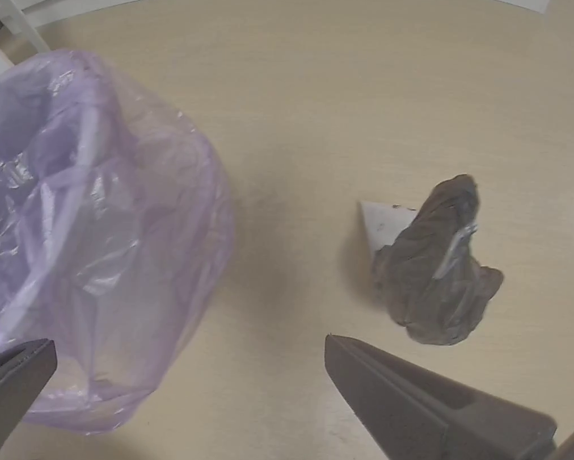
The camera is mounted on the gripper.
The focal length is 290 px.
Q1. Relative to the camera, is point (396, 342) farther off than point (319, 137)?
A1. No

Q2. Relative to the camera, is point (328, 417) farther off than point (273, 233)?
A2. No

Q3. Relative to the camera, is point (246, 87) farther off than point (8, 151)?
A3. Yes

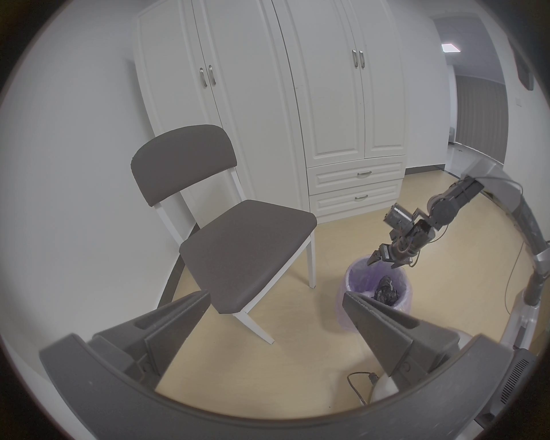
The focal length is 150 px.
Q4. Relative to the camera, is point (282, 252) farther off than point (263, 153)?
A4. No

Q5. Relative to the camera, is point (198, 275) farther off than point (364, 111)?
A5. No

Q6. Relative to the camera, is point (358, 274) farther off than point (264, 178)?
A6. No

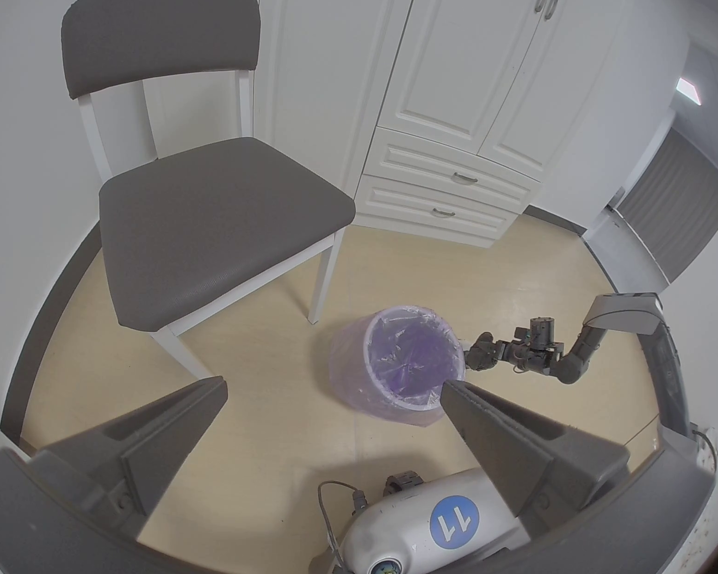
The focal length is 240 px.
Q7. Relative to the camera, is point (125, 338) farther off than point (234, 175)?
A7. Yes

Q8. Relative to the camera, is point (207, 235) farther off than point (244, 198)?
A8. No

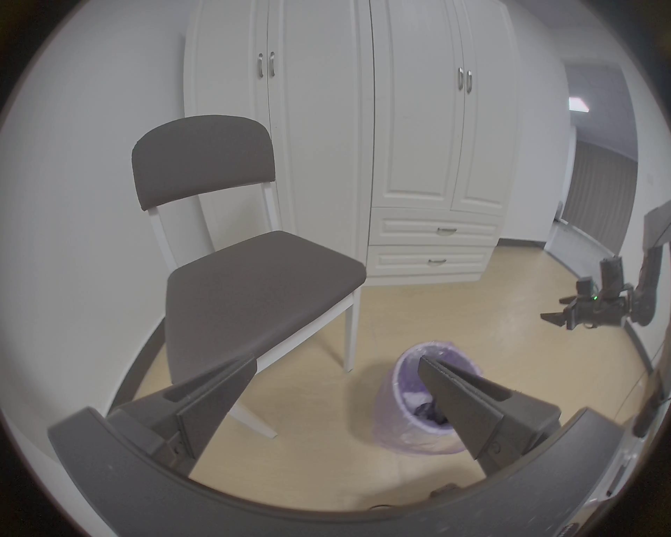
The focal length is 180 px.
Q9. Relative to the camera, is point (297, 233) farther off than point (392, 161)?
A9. Yes

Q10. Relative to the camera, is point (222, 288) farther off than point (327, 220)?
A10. No

